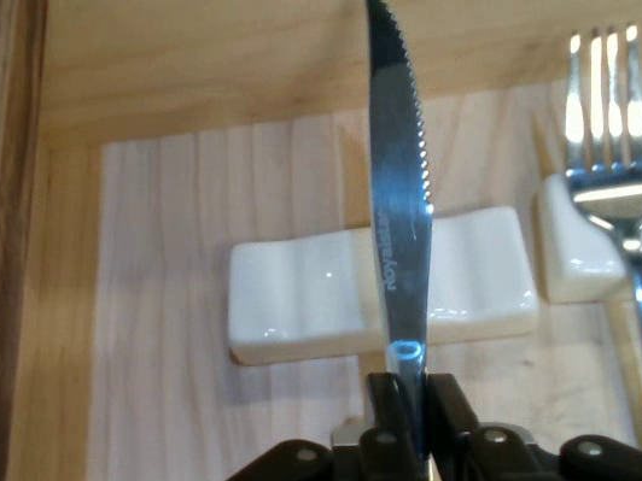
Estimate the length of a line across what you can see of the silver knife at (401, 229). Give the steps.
Real size ≈ 1.4 cm
Opposite edges: (373, 231), (431, 228)
Apparent size = √((431 − 373)² + (231 − 228)²) = 58 px
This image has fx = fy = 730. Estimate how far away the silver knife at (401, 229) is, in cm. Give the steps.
Distance from the camera = focal length × real size / apparent size = 730 × 1.4 / 58 = 17.6 cm
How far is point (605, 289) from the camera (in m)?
0.25
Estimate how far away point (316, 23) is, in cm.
25.4
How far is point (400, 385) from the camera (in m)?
0.17
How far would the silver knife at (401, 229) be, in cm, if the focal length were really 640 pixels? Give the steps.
Distance from the camera = focal length × real size / apparent size = 640 × 1.4 / 58 = 15.4 cm
